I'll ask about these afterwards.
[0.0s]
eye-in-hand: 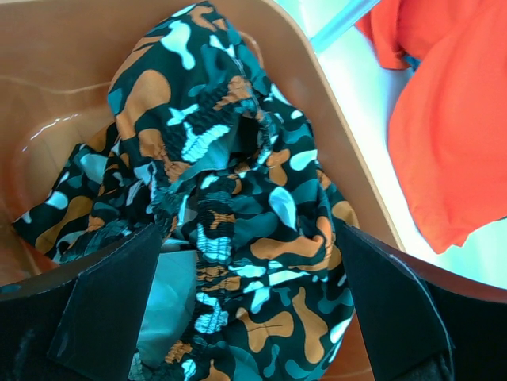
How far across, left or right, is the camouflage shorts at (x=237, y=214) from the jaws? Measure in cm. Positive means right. -1.3
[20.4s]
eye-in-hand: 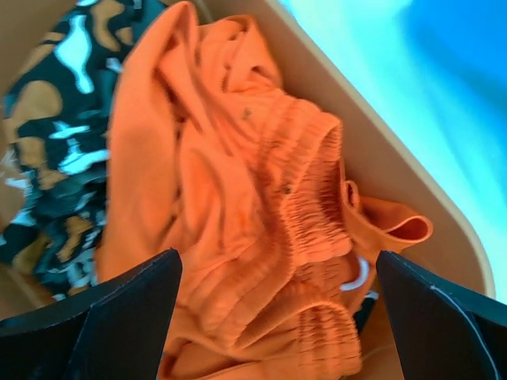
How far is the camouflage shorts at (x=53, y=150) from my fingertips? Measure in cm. 15.1
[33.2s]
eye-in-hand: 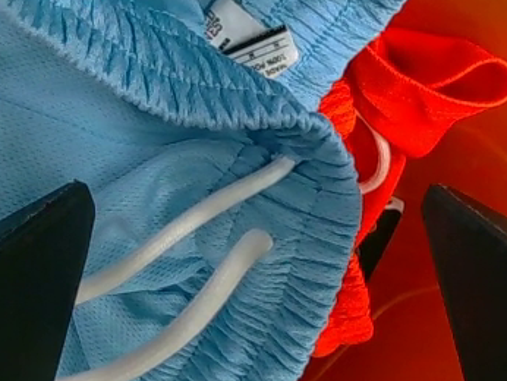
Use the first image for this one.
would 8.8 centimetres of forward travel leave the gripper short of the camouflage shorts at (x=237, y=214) nope
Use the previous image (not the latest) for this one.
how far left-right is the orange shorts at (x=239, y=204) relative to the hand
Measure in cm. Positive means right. -2.9
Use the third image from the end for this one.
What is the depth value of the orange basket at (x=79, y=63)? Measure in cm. 24.1
